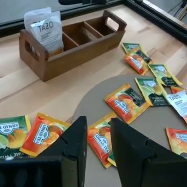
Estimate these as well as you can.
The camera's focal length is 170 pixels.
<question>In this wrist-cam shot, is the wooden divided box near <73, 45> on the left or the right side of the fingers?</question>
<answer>left</answer>
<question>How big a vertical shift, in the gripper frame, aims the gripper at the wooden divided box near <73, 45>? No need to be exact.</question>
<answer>up 35 mm</answer>
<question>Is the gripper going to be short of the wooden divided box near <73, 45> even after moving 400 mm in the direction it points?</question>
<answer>no</answer>
